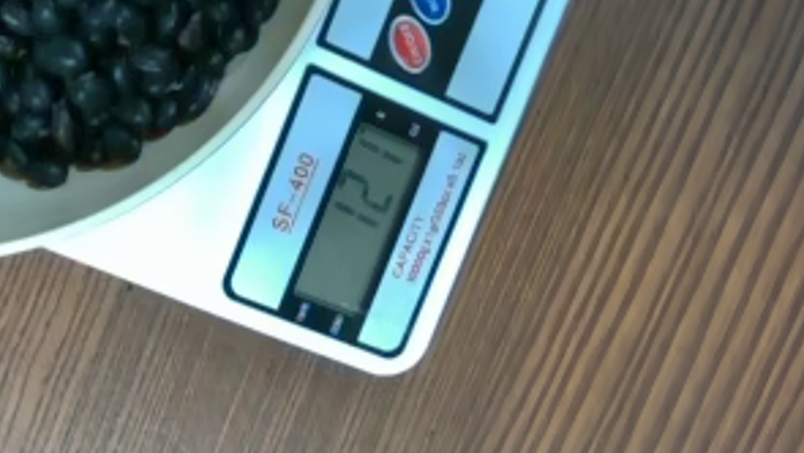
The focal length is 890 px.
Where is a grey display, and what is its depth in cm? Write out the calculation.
Pixel: (377, 178)
Opposite edges: (326, 308), (392, 137)
Apparent size = sqrt((392 - 326)^2 + (308 - 137)^2) = 183 px
Real size ≈ 5.2 cm
Depth = focal length * real size / apparent size = 890 * 5.2 / 183 = 25.3 cm
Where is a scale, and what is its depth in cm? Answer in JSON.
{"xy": [309, 236], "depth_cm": 25.1}
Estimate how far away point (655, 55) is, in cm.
26.9
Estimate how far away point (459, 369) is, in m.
0.276
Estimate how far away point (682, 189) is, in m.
0.274
